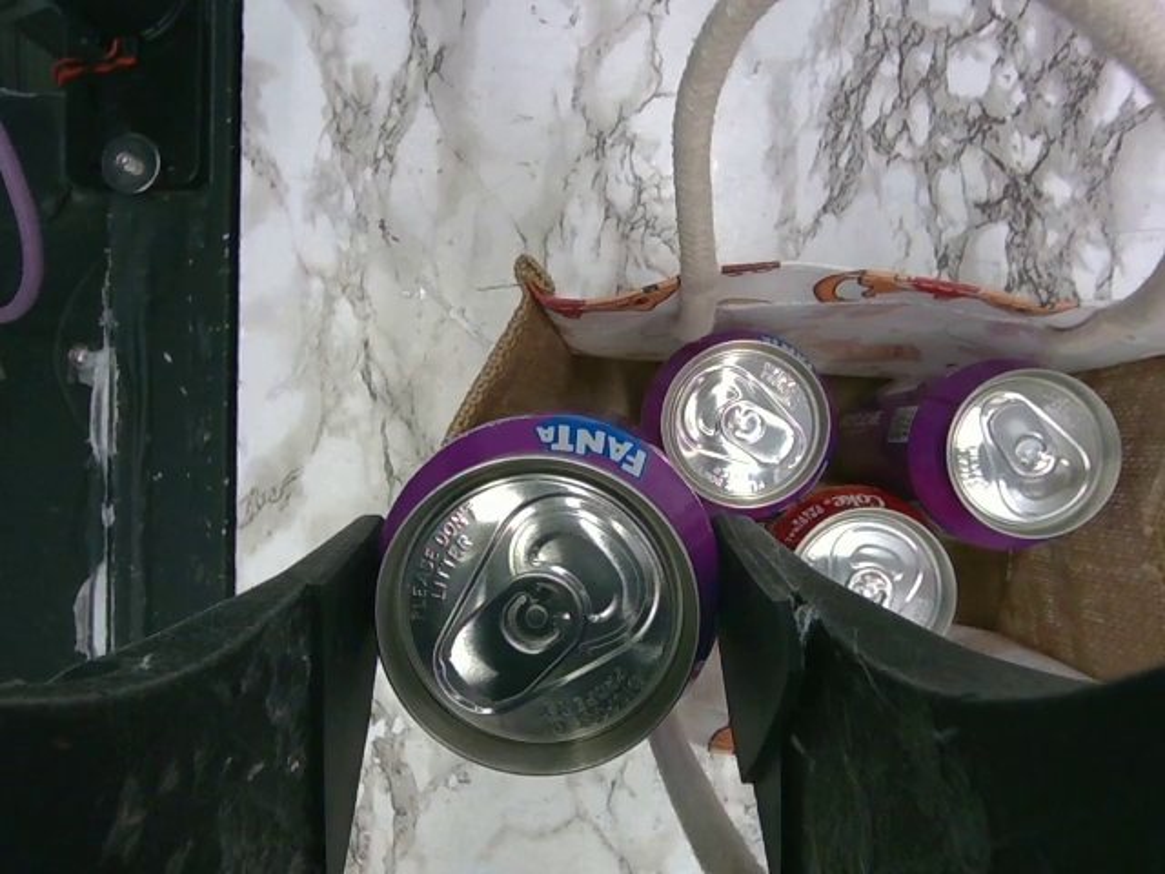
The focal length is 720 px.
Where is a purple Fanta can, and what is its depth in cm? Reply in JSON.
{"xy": [548, 583], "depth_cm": 11.7}
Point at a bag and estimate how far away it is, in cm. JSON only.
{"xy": [1078, 599], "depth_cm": 24.7}
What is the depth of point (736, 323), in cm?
22.6
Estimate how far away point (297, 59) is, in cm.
35.8
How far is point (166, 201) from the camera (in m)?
0.360
